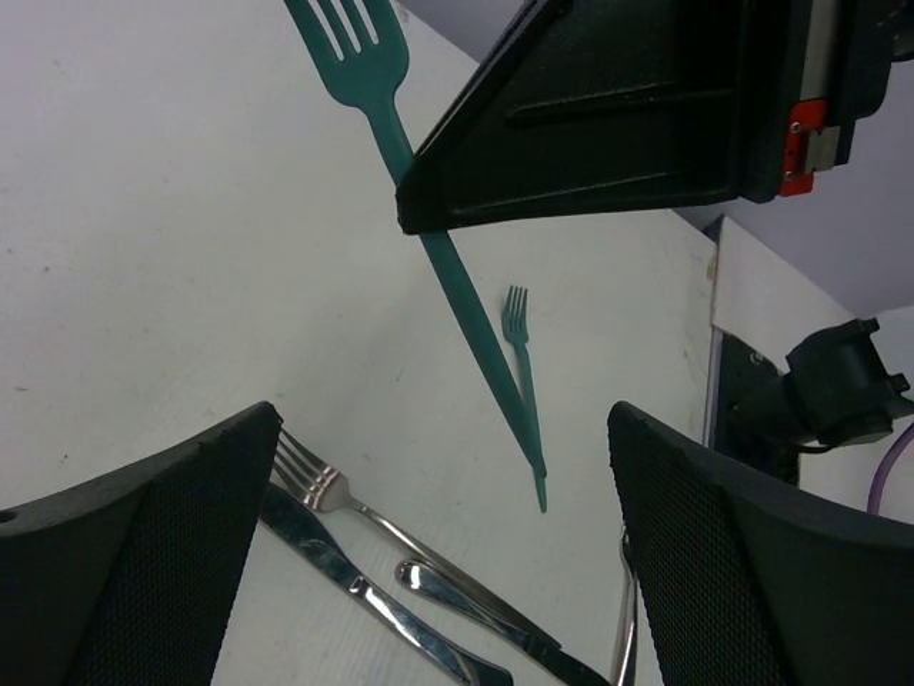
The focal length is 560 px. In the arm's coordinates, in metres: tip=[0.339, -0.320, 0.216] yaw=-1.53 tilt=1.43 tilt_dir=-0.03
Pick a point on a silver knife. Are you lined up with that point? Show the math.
Silver knife: at (293, 522)
Spot straight below the gripper: (283, 574)
Error right in the picture: about 0.001 m
Error up in the picture: about 0.027 m
Picture right, in the arm's axes = (cos(yaw), sin(yaw)) = (cos(-1.53), sin(-1.53)) = (0.041, -0.999)
Picture up, in the arm's axes = (-sin(yaw), cos(yaw)) = (0.999, 0.041)
Move = error right * picture right + error up * picture up = 0.001 * (0.041, -0.999) + 0.027 * (0.999, 0.041) = (0.027, 0.000) m
New position = tip + move = (0.339, -0.320) + (0.027, 0.000) = (0.366, -0.320) m
Distance to move = sqrt(0.027^2 + 0.000^2) = 0.027 m
Lined up (within 0.02 m)? 0.027 >= 0.02, so no
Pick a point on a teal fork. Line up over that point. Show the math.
Teal fork: at (363, 79)
Spot straight below the gripper: (283, 574)
Error right in the picture: about -0.041 m (measured in the arm's xy plane; from this camera angle, the point appears right of the landing spot)
Error up in the picture: about 0.063 m
Picture right, in the arm's axes = (cos(yaw), sin(yaw)) = (cos(-1.53), sin(-1.53)) = (0.041, -0.999)
Picture up, in the arm's axes = (-sin(yaw), cos(yaw)) = (0.999, 0.041)
Move = error right * picture right + error up * picture up = -0.041 * (0.041, -0.999) + 0.063 * (0.999, 0.041) = (0.061, 0.044) m
New position = tip + move = (0.339, -0.320) + (0.061, 0.044) = (0.400, -0.276) m
Distance to move = sqrt(0.061^2 + 0.044^2) = 0.075 m
Lined up before moving (within 0.02 m)? 0.075 >= 0.02, so no
